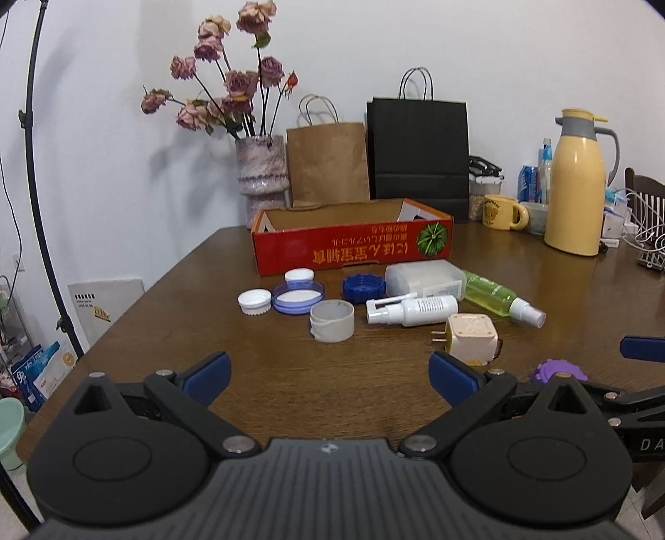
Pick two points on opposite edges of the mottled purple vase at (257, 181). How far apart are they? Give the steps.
Real size ≈ 12.4 cm
Edge pixels: (238, 183), (287, 178)
Size in pixels = √((287 − 238)² + (183 − 178)²) = 49 px
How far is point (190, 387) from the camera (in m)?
0.100
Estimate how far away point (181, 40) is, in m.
0.657
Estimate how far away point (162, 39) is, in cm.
64.5
